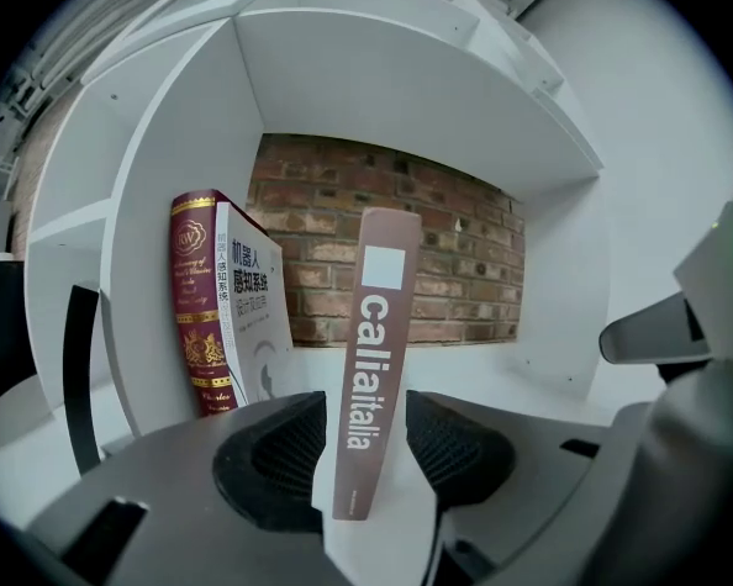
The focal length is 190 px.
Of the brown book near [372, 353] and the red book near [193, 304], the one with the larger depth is the red book.
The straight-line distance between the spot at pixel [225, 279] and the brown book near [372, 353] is 11.9 centimeters.
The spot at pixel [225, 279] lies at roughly 11.9 centimeters from the camera.
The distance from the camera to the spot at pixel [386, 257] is 8.8 centimeters.
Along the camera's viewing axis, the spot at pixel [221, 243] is 11.7 centimeters out.
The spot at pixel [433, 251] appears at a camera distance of 44.8 centimeters.
